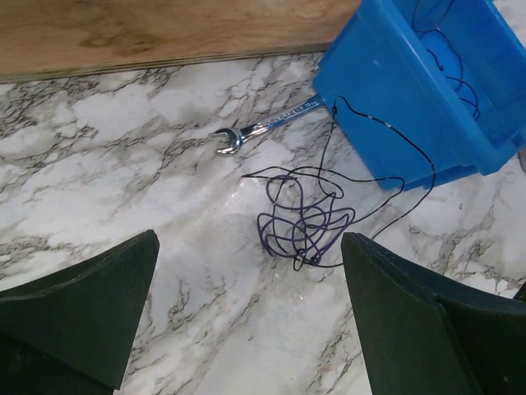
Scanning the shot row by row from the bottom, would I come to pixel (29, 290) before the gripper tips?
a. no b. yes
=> b. yes
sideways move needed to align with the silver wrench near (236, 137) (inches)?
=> left 0.7 inches
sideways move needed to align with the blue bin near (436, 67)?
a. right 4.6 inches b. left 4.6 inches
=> a. right 4.6 inches
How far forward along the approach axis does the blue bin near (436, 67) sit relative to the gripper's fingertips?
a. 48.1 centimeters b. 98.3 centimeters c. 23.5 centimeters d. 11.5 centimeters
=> d. 11.5 centimeters
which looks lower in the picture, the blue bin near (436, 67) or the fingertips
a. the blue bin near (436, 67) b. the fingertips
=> b. the fingertips
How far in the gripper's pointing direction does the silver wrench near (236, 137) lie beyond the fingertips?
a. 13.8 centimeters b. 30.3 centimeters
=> a. 13.8 centimeters
